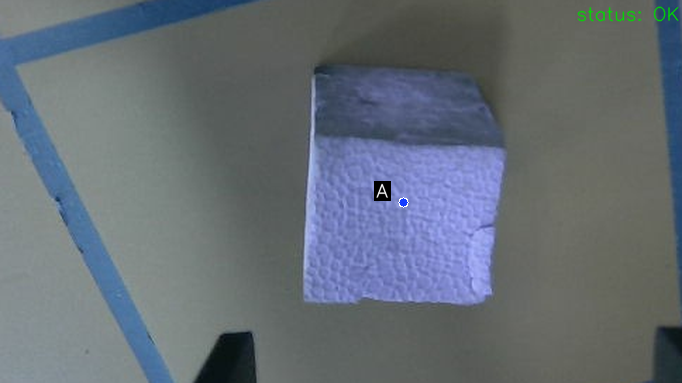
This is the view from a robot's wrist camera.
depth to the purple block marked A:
0.193 meters
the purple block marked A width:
0.057 meters
